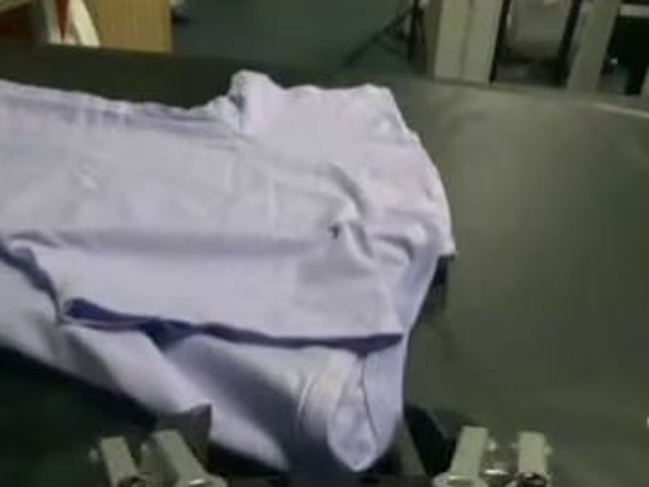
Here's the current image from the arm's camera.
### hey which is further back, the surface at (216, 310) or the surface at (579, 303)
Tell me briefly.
The surface at (579, 303), it's more distant.

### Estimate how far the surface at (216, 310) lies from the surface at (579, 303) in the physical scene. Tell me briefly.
Best guess: 18.7 centimeters.

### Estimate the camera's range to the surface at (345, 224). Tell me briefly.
Maybe 34.1 centimeters.

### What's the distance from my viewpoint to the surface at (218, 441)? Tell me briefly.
That's 24.2 centimeters.

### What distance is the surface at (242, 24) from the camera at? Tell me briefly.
Roughly 392.2 centimeters from the viewpoint.

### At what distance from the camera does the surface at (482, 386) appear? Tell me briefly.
I'd say 26.7 centimeters.

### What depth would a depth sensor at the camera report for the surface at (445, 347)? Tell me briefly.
I'd estimate 28.6 centimeters.

